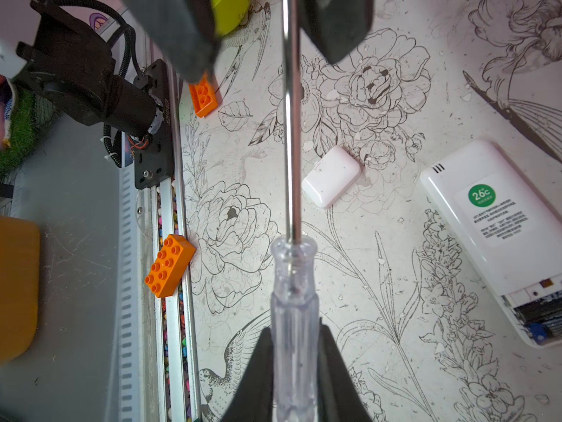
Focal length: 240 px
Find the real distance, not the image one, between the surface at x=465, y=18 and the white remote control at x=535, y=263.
I'd say 20.2 cm.
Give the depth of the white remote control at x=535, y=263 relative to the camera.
I'd say 14.3 cm.
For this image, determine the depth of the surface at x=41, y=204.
That's 50.5 cm.
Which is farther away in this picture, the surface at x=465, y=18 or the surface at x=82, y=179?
The surface at x=82, y=179 is farther.
